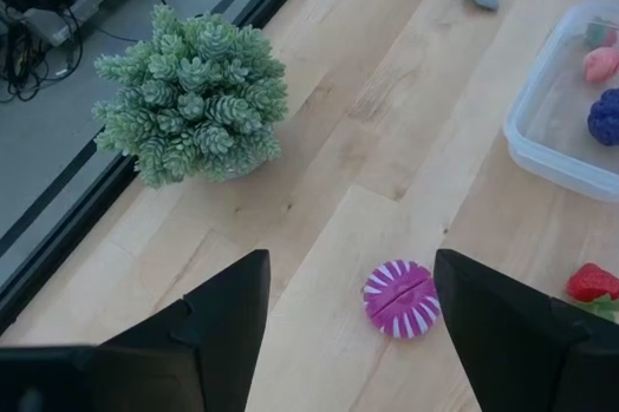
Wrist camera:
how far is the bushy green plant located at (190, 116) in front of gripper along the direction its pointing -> That'd be 17.2 cm.
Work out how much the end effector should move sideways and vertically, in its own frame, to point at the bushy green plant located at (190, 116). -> The gripper should go 10.0 cm to the left and 2.2 cm up.
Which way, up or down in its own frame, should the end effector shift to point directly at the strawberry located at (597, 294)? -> In gripper coordinates, the vertical direction toward the strawberry located at (597, 294) is down.
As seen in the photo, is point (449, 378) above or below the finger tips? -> In the photo, point (449, 378) is below the finger tips.
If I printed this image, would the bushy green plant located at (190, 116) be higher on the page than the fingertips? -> Yes.
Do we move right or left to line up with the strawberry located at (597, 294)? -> The strawberry located at (597, 294)? right.
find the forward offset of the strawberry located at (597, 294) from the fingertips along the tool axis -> Roughly 12.1 cm ahead of the tips.
